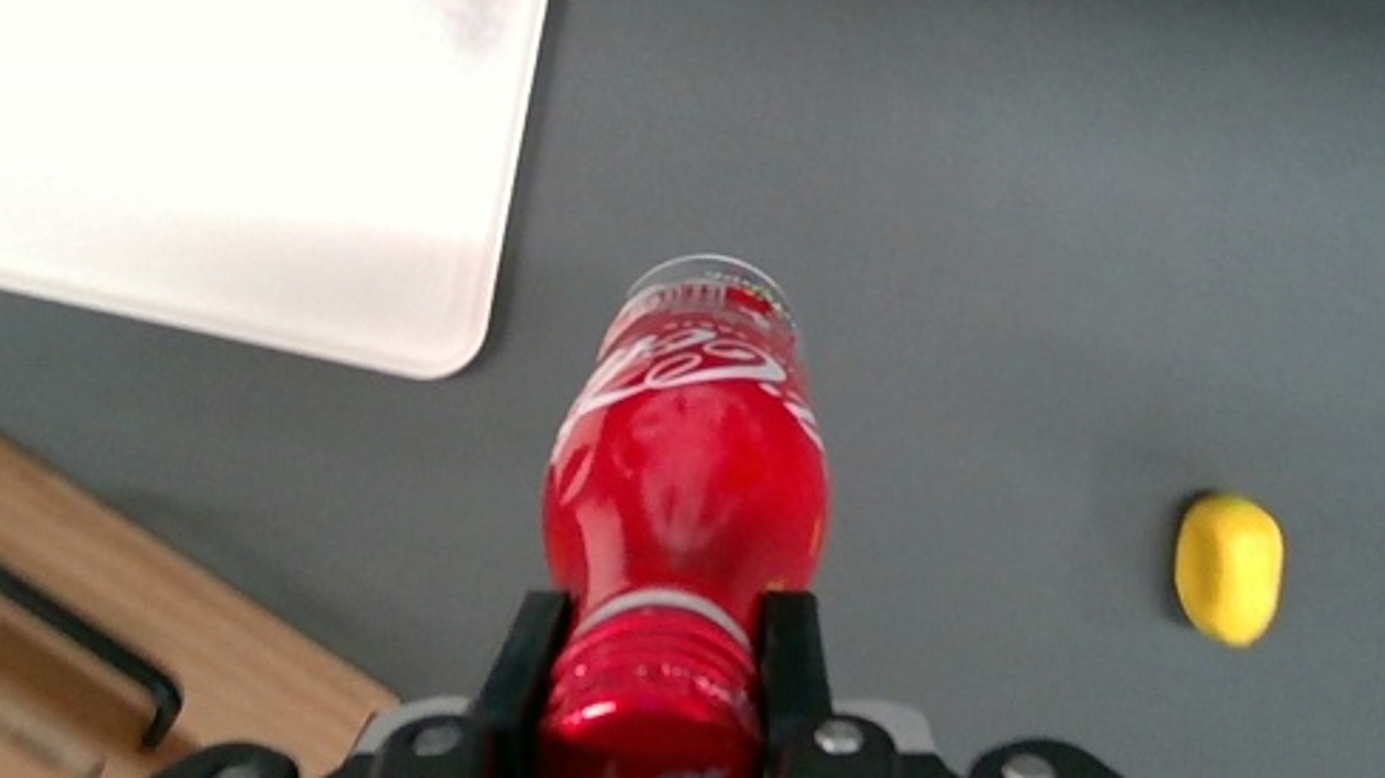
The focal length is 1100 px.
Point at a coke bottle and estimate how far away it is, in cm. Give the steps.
Position in the image: (685, 498)
Edge pixels: (551, 568), (809, 578)
Size in pixels = √((809 - 551)² + (578 - 568)²) = 258 px
True size ≈ 4.0 cm
Depth = focal length × true size / size in pixels = 1100 × 4.0 / 258 = 17.1 cm
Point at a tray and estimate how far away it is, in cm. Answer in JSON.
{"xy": [154, 52], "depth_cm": 55.8}
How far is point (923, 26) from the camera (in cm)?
55.8
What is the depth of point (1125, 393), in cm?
59.8
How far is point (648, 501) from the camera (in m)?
0.164
